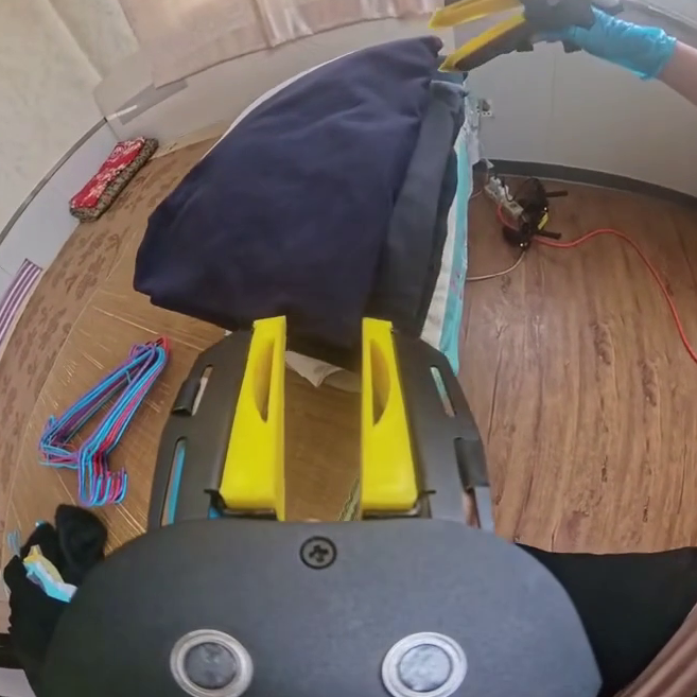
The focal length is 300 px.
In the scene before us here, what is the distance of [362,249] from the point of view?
0.647ft

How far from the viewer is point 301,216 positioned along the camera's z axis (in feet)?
0.683

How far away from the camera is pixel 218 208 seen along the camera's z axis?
233 millimetres

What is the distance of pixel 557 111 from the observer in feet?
2.648

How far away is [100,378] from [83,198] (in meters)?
1.313

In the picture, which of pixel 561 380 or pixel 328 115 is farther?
pixel 561 380

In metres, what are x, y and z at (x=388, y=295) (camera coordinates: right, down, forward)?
(0.029, -0.037, 0.210)

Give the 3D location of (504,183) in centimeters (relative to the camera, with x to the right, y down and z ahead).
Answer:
(70.6, -71.2, 110.1)

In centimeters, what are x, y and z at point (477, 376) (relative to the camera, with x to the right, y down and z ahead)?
(40.5, 9.1, 89.5)

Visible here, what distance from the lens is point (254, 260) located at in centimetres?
21.8

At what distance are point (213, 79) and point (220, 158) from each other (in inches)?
50.13

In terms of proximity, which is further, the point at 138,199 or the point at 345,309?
the point at 138,199

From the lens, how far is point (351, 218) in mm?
200

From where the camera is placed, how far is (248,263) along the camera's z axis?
22.0cm

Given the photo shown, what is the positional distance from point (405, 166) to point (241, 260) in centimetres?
15.4

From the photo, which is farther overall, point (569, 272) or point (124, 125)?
point (124, 125)

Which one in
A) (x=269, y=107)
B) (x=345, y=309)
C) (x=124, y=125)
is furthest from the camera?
(x=124, y=125)

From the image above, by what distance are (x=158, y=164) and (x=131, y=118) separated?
1.726 feet

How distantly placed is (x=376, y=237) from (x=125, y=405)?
53.1cm

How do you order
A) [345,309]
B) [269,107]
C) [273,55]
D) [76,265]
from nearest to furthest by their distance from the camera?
[345,309] < [269,107] < [273,55] < [76,265]

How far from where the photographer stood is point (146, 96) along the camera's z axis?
0.996 meters

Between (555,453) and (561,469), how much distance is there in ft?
0.171

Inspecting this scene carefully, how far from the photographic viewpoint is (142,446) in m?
0.467
